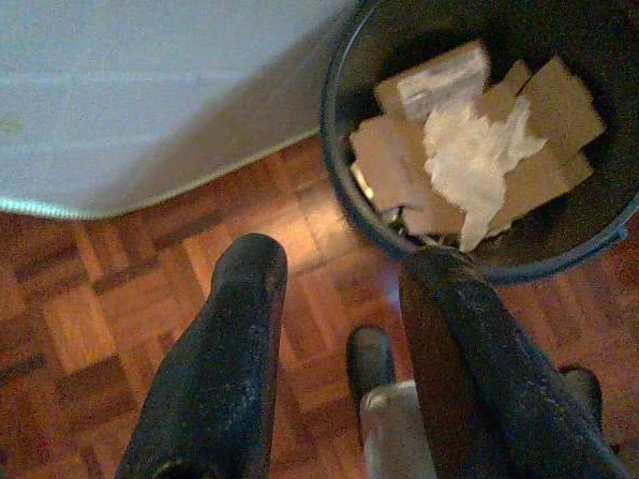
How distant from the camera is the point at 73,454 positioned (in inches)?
26.46

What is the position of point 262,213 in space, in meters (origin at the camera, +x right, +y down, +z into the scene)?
(-0.088, -0.039, 0.658)

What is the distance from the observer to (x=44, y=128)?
0.36m

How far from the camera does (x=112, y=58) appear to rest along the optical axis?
0.31 metres

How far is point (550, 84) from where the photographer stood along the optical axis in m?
0.44

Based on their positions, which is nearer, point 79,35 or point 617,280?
point 79,35

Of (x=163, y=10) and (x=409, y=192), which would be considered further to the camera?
(x=409, y=192)

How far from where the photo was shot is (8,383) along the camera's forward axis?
0.69m

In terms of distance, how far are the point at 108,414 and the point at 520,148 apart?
69.6cm

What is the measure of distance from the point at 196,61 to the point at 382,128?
212mm

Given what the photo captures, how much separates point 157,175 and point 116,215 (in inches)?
6.06

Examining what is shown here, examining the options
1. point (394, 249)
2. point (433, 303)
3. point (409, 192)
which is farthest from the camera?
point (409, 192)

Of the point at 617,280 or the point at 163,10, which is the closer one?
the point at 163,10

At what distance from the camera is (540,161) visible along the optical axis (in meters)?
0.46

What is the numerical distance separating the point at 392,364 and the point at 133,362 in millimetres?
401

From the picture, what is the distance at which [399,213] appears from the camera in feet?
1.49

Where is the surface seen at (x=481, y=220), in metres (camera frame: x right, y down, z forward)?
(0.176, -0.021, 0.467)

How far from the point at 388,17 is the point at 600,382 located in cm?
57.2

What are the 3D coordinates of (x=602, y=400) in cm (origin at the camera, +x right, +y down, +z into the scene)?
(40.0, 22.8, 60.8)

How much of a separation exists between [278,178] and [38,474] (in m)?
0.61

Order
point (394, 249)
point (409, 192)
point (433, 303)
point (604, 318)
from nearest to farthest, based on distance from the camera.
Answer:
point (433, 303) < point (394, 249) < point (409, 192) < point (604, 318)

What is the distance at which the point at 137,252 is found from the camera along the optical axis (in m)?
0.67

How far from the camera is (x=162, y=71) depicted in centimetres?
35.7
